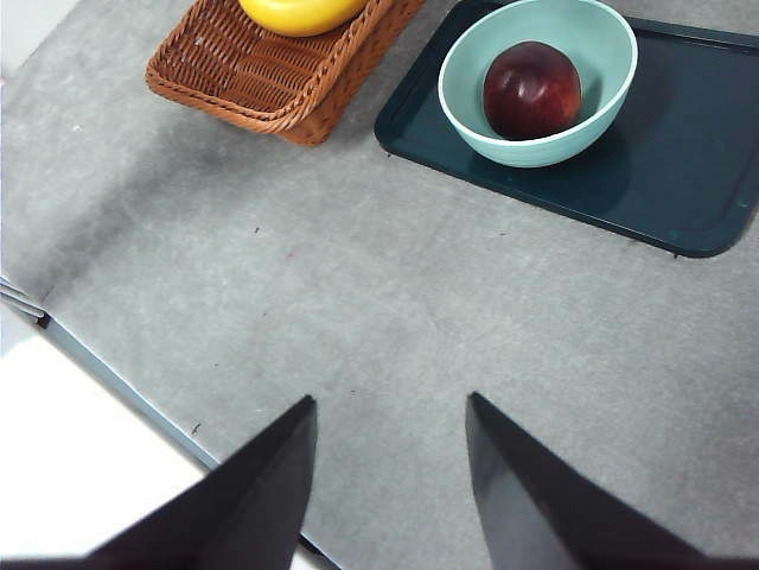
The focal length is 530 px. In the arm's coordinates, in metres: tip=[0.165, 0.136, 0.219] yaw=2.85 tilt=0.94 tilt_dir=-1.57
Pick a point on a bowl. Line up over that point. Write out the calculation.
Bowl: pixel (471, 49)
Where the gripper would land: (524, 512)
Error right in the picture ~ 0.007 m (as if seen from straight overhead; perspective puts the point's pixel left of the landing spot)
Error up in the picture ~ 0.288 m
Picture right, in the arm's axes = (cos(yaw), sin(yaw)) = (cos(2.85), sin(2.85)) = (-0.958, 0.287)
Picture up, in the arm's axes = (-sin(yaw), cos(yaw)) = (-0.287, -0.958)
Move = error right * picture right + error up * picture up = 0.007 * (-0.958, 0.287) + 0.288 * (-0.287, -0.958) = (-0.089, -0.274) m
Target = tip + move = (0.165, 0.136) + (-0.089, -0.274) = (0.076, -0.138) m
Distance to move = sqrt((-0.089)**2 + (-0.274)**2) = 0.288 m
Already lined up (within 0.02 m)? 0.288 >= 0.02, so no
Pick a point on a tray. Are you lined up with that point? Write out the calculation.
Tray: pixel (694, 156)
Where the gripper would land: (524, 512)
Error right in the picture ~ 0.129 m
Error up in the picture ~ 0.200 m
Picture right, in the arm's axes = (cos(yaw), sin(yaw)) = (cos(2.85), sin(2.85)) = (-0.958, 0.287)
Picture up, in the arm's axes = (-sin(yaw), cos(yaw)) = (-0.287, -0.958)
Move = error right * picture right + error up * picture up = 0.129 * (-0.958, 0.287) + 0.200 * (-0.287, -0.958) = (-0.181, -0.155) m
Target = tip + move = (0.165, 0.136) + (-0.181, -0.155) = (-0.016, -0.019) m
Distance to move = sqrt((-0.181)**2 + (-0.155)**2) = 0.238 m
Lined up (within 0.02 m)? 0.238 >= 0.02, so no
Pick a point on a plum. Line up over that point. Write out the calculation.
Plum: pixel (533, 89)
Where the gripper would land: (524, 512)
Error right in the picture ~ 0.042 m
Error up in the picture ~ 0.232 m
Picture right, in the arm's axes = (cos(yaw), sin(yaw)) = (cos(2.85), sin(2.85)) = (-0.958, 0.287)
Picture up, in the arm's axes = (-sin(yaw), cos(yaw)) = (-0.287, -0.958)
Move = error right * picture right + error up * picture up = 0.042 * (-0.958, 0.287) + 0.232 * (-0.287, -0.958) = (-0.107, -0.210) m
Target = tip + move = (0.165, 0.136) + (-0.107, -0.210) = (0.058, -0.074) m
Distance to move = sqrt((-0.107)**2 + (-0.210)**2) = 0.236 m
Already lined up (within 0.02 m)? 0.236 >= 0.02, so no
